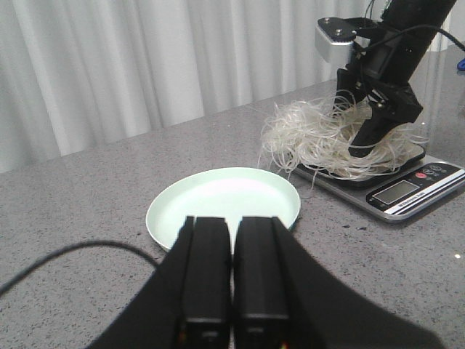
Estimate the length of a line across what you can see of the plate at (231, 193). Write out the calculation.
True size ≈ 18.6 cm
Edge pixels: (147, 210), (300, 206)
Size in pixels = √((300 − 147)² + (210 − 206)²) = 153 px
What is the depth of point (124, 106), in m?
0.730
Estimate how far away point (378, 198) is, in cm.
40.2
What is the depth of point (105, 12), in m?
0.651
